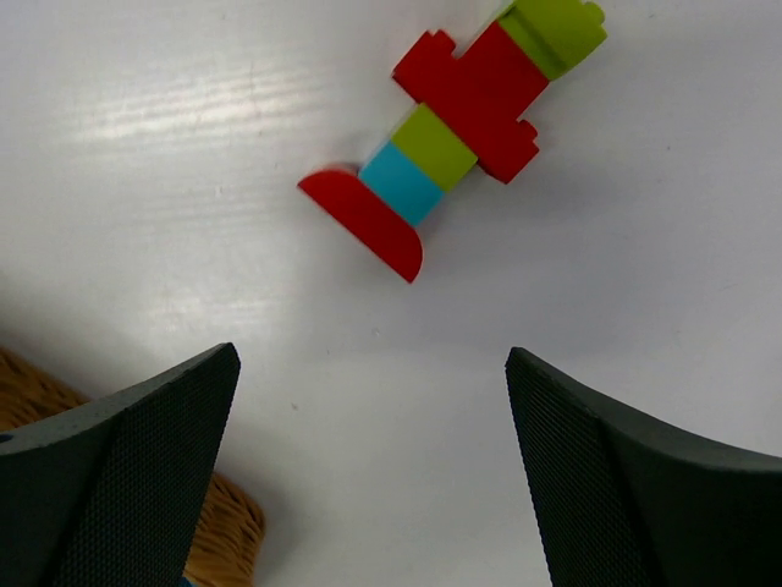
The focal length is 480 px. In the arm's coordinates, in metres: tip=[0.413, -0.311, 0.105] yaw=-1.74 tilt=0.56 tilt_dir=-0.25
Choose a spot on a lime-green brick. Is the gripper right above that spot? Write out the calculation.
Lime-green brick: at (424, 140)
Where the gripper would land: (370, 272)
Offset right in the image ~ 0.022 m
Offset up in the image ~ 0.063 m
Image right, in the arm's axes = (cos(yaw), sin(yaw)) = (cos(-1.74), sin(-1.74)) = (-0.168, -0.986)
Image up, in the arm's axes = (-sin(yaw), cos(yaw)) = (0.986, -0.168)
Move = offset right * image right + offset up * image up = 0.022 * (-0.168, -0.986) + 0.063 * (0.986, -0.168) = (0.058, -0.032) m
Target = tip + move = (0.413, -0.311) + (0.058, -0.032) = (0.471, -0.343) m
Distance to move = sqrt(0.058**2 + (-0.032)**2) = 0.066 m
Lined up (within 0.02 m)? 0.066 >= 0.02, so no
